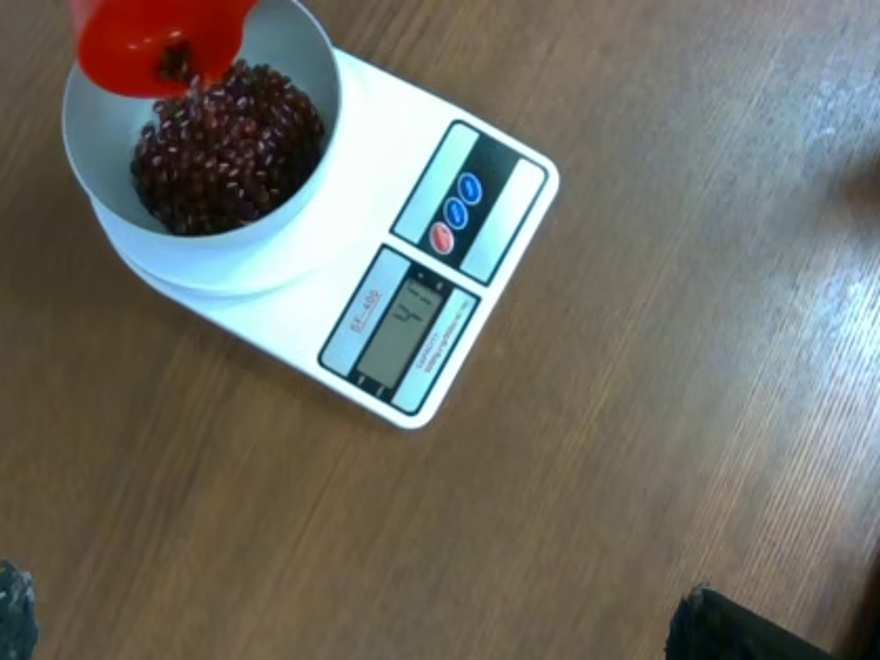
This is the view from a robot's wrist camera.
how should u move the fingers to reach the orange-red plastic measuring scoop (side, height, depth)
left 80 millimetres, up 78 millimetres, forward 194 millimetres
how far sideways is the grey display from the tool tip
right 26 millimetres
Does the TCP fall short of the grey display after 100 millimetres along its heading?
yes
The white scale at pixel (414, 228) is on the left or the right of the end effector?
right
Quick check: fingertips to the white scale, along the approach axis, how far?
265 millimetres
